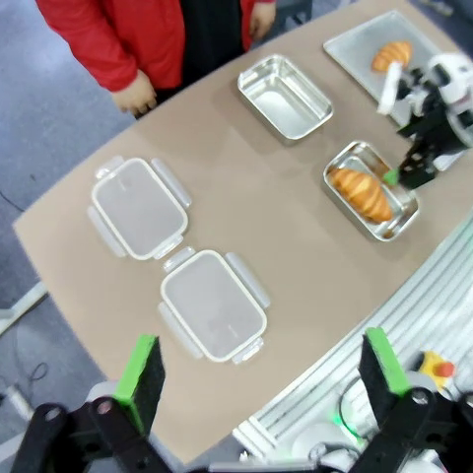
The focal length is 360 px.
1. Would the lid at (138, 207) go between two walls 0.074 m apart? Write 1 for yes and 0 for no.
0
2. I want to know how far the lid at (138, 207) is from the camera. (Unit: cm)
Approximately 64.8 cm.
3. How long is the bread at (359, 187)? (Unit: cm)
Approximately 13.7 cm.
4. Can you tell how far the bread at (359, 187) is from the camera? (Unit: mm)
Approximately 654 mm.
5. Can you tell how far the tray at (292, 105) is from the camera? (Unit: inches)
Approximately 28.4 in.
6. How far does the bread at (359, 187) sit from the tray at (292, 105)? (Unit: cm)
Approximately 23.1 cm.
